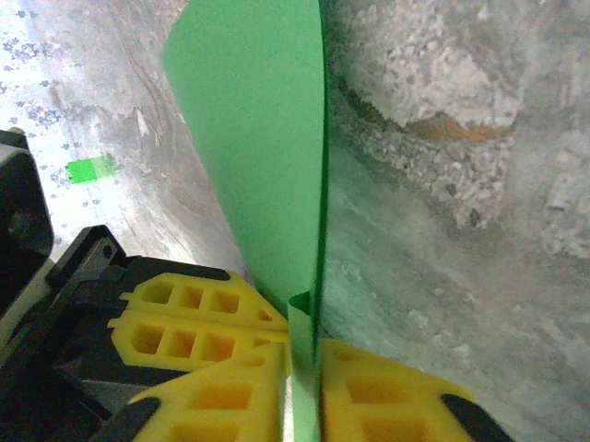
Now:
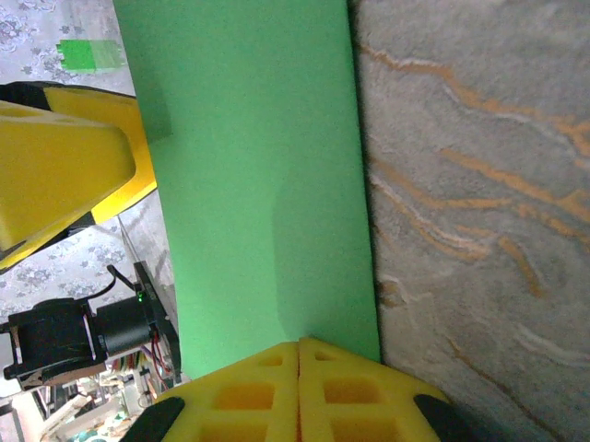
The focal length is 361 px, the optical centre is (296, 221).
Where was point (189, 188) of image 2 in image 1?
hidden
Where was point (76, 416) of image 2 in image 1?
out of view
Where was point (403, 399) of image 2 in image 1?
on the gripper
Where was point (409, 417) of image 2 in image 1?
on the gripper
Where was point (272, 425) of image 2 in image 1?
on the gripper
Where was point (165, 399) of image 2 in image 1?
on the gripper
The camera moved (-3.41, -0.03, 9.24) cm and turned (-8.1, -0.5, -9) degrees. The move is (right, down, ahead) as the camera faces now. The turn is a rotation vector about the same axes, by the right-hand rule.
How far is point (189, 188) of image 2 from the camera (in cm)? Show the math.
In image 1: hidden, so can't triangulate
Estimated depth: about 12.1 cm
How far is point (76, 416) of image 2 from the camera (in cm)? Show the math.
In image 1: out of view, so can't triangulate
Estimated depth: about 120.8 cm
